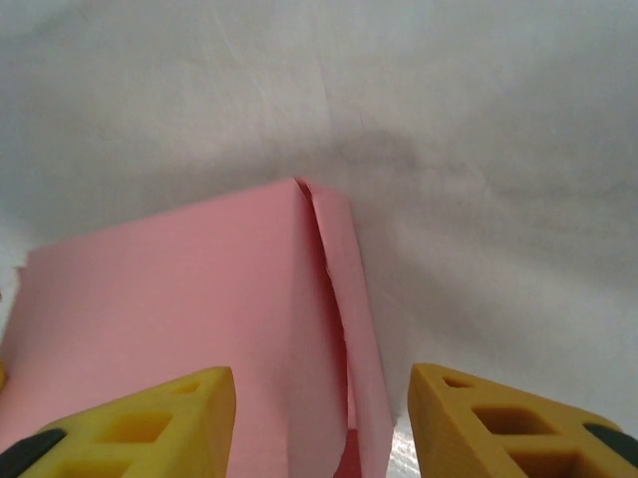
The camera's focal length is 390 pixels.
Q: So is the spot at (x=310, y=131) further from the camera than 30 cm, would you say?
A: No.
